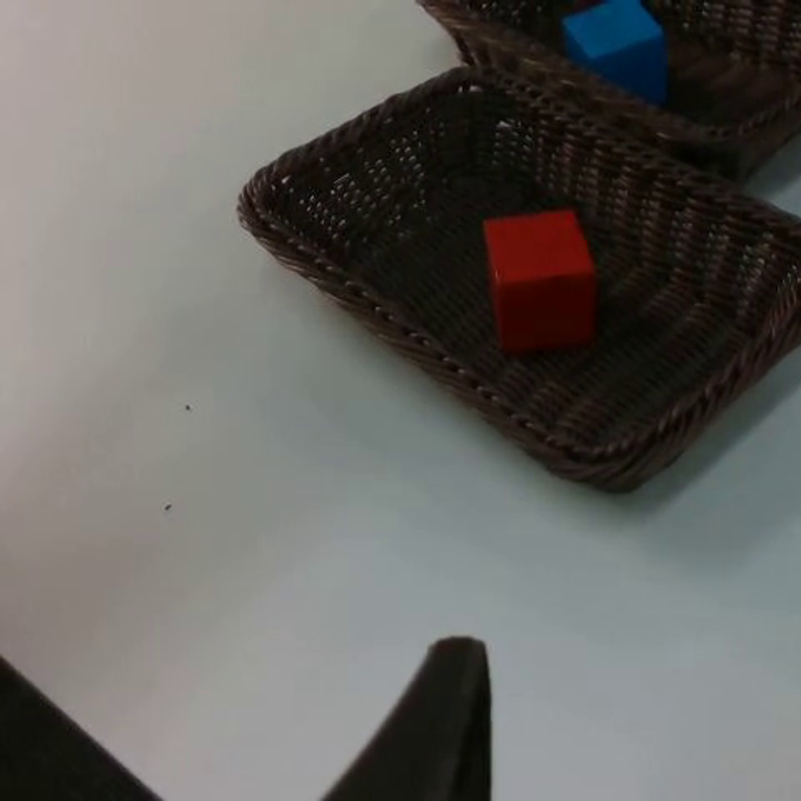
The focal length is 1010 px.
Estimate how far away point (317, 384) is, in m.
0.54
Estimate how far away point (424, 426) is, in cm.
51.5
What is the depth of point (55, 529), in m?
0.48
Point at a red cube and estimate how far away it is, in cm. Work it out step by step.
Pixel: (543, 279)
Opposite edges: (534, 214), (551, 348)
Apparent size = sqrt((551 - 534)**2 + (348 - 214)**2) = 135 px
True size ~ 6.9 cm
Depth = focal length * true size / apparent size = 1010 * 6.9 / 135 = 51.6 cm
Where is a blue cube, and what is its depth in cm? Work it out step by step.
Pixel: (613, 37)
Opposite edges: (568, 52), (664, 52)
Apparent size = 664 - 568 = 96 px
True size ~ 6.0 cm
Depth = focal length * true size / apparent size = 1010 * 6.0 / 96 = 63.1 cm
